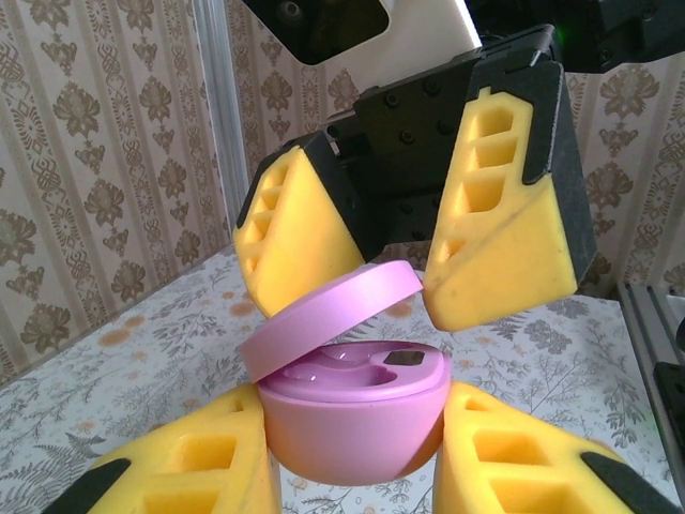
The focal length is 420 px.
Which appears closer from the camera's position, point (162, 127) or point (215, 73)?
point (162, 127)

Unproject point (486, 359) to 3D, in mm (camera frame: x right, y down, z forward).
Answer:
(175, 126, 518)

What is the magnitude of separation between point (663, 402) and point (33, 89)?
2.711 feet

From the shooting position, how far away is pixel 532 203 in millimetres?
91

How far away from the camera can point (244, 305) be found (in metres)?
0.651

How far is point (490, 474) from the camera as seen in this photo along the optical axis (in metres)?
0.057

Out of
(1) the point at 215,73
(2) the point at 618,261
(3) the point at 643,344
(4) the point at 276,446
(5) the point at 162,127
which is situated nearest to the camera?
(4) the point at 276,446

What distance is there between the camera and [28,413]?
461 mm

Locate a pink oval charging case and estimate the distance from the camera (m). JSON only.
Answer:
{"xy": [353, 428], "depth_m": 0.069}

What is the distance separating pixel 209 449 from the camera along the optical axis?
69 millimetres

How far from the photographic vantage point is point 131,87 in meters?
0.647

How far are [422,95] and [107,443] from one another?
1.501 ft

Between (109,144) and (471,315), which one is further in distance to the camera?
(109,144)

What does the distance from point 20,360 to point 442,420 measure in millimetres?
665

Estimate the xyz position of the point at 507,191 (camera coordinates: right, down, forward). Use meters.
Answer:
(0.037, -0.015, 0.095)

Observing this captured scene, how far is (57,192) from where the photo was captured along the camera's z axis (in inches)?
22.32

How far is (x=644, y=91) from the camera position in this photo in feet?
1.835

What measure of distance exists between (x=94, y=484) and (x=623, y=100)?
0.710 m
